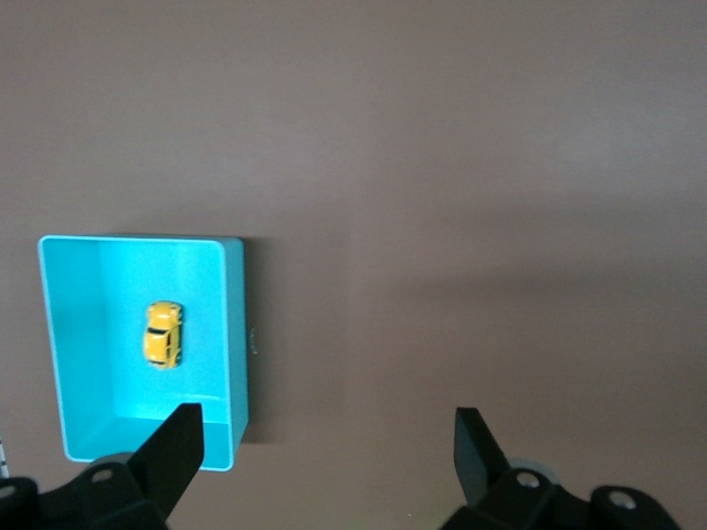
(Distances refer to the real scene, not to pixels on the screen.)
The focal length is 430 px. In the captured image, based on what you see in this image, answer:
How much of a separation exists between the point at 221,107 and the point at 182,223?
17.5 centimetres

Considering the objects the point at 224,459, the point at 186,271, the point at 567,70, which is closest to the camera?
the point at 567,70

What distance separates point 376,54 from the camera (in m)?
0.57

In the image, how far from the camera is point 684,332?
61.2cm

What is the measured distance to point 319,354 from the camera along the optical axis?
65.3cm

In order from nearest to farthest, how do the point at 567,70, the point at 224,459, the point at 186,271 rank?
the point at 567,70, the point at 224,459, the point at 186,271

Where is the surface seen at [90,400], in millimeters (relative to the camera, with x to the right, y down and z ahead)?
(-407, 199, 647)

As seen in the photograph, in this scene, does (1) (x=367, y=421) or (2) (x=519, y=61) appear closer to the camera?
(2) (x=519, y=61)

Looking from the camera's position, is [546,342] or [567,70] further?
[546,342]

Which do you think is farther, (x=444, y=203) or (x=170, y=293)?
(x=170, y=293)

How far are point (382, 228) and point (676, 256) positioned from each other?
41.2 centimetres

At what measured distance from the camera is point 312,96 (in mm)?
581

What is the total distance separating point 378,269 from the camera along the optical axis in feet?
2.04

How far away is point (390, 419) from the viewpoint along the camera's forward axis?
26.23 inches

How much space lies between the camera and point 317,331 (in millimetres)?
646

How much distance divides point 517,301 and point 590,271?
109mm

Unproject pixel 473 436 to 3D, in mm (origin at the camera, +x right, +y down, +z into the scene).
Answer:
(35, 50, 129)

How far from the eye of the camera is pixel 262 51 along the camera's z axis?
574mm

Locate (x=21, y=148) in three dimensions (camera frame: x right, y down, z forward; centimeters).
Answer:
(-49.0, -17.7, 62.0)

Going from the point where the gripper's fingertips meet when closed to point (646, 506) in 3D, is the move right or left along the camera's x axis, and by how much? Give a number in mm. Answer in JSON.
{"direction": "right", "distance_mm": 75}

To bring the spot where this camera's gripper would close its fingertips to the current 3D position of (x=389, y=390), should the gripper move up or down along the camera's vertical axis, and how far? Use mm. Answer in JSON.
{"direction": "down", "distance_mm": 123}

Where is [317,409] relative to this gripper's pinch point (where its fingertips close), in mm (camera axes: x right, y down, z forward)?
(-51, 156, 506)

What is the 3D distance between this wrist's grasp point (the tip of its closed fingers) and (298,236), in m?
0.47

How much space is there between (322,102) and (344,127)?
0.148 feet

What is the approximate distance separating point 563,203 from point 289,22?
0.44m

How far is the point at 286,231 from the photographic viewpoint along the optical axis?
0.62 m

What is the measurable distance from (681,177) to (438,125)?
1.099 feet
